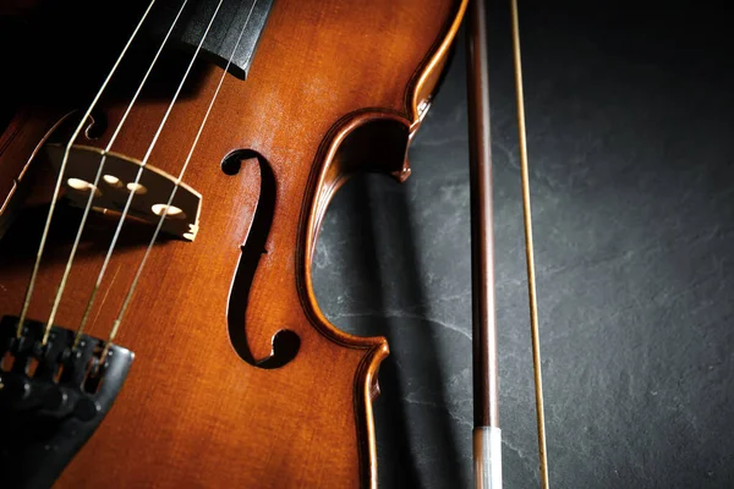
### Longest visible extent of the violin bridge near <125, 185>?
4.6 cm.

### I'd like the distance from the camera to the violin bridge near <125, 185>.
27.8 cm.

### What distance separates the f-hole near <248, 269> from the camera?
29.0 cm.

